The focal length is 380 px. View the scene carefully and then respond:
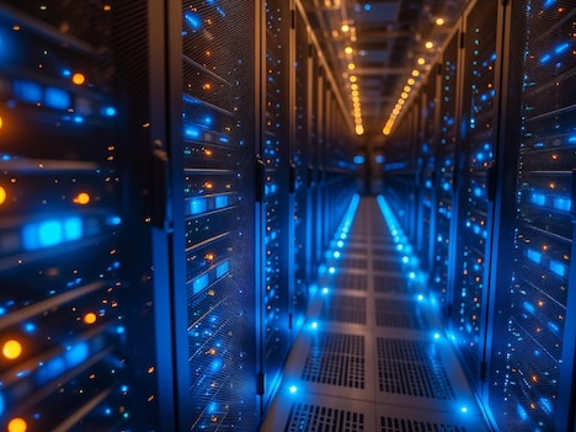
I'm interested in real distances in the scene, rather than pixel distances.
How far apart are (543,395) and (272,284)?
136cm

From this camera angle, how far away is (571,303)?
1309mm

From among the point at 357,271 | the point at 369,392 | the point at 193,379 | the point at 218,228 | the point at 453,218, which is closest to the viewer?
the point at 193,379

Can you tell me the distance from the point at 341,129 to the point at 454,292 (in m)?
6.07

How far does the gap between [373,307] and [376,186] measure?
666 inches

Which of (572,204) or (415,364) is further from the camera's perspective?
(415,364)

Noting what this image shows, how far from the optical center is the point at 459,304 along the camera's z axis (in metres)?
2.79

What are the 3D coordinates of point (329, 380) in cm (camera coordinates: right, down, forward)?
(26, 106, 245)

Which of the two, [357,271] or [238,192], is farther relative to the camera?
[357,271]

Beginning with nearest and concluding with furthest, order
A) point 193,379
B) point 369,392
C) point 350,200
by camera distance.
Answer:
point 193,379 < point 369,392 < point 350,200

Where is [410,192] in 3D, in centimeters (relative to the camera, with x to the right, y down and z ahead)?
(206, -40, 655)

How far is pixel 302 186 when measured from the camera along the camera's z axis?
3426 millimetres

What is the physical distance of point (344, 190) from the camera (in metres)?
9.25

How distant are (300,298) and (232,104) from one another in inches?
83.1

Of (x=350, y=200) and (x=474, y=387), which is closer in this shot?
(x=474, y=387)

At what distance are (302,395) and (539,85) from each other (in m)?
2.00

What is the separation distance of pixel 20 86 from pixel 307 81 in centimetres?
294

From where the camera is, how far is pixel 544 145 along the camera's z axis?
1.62 metres

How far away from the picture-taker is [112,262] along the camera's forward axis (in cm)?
88

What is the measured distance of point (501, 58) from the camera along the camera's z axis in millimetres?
1966

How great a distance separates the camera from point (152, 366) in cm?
96

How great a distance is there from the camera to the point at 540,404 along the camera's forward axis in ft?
5.06

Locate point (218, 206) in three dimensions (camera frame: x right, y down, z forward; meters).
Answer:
(-0.27, -0.04, 1.43)
